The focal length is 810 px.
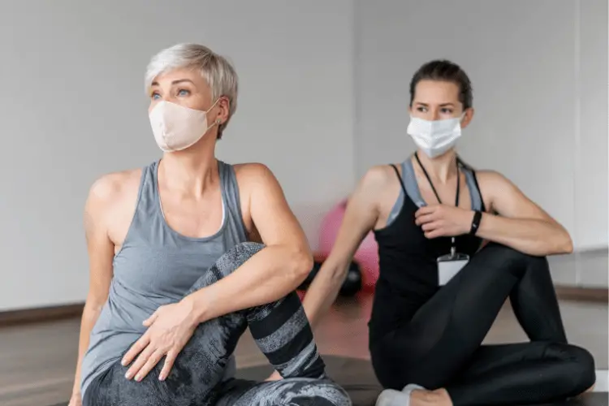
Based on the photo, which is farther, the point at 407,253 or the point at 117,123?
the point at 117,123

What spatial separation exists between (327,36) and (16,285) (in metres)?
3.16

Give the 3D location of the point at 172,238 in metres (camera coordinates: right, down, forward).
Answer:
(-0.27, 0.07, 1.64)

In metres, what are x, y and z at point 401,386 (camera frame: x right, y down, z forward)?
(0.28, 0.53, 2.34)

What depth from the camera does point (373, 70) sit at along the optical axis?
21.2ft

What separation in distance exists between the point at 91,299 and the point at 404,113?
4.73 m

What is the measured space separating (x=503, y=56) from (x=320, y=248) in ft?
6.30

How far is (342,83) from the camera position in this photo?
257 inches

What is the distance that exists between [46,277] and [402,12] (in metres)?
3.36

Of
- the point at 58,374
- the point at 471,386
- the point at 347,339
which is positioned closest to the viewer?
the point at 471,386

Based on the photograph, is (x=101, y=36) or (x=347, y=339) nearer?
(x=347, y=339)

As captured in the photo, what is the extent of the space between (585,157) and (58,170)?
309 cm

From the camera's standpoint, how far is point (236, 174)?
5.83 feet

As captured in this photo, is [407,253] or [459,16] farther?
[459,16]

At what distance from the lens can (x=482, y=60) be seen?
5.45 meters

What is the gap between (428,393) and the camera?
2.22 meters

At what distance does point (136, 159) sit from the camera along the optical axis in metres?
5.11

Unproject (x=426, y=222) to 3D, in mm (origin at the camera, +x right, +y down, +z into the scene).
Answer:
(343, 54, 2260)

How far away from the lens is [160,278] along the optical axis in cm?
162

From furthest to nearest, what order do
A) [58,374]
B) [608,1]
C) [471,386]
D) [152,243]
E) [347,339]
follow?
[608,1] > [347,339] > [58,374] > [471,386] > [152,243]

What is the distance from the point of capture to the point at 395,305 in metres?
2.31

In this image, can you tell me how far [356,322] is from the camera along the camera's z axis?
4227 mm

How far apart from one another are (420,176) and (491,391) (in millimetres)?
657
